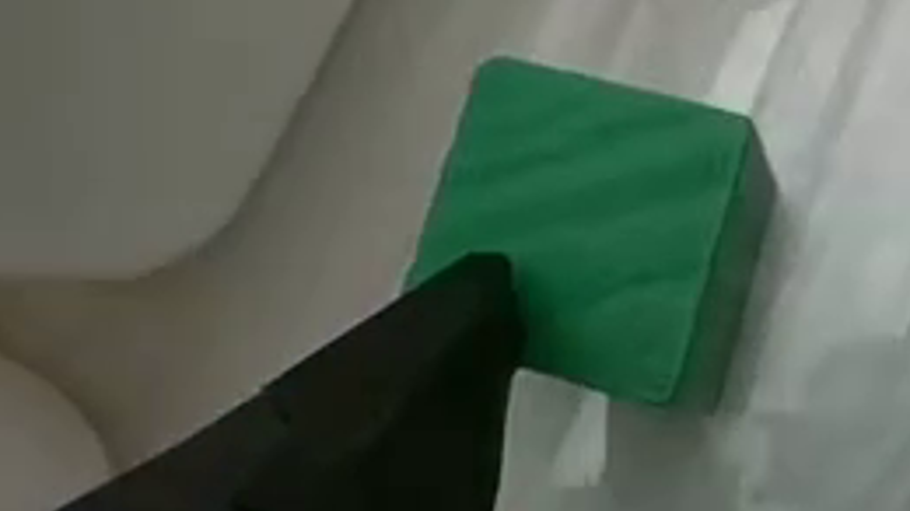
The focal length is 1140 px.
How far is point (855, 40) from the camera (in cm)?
13.4
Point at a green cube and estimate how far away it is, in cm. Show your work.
Position in the image: (603, 222)
Edges: (552, 373), (633, 90)
Size in pixels = √((633 − 552)² + (373 − 90)²) = 294 px
Real size ≈ 2.8 cm
Depth = focal length × real size / size in pixels = 1140 × 2.8 / 294 = 10.9 cm
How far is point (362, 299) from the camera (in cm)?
14.1
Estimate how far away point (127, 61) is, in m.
0.119
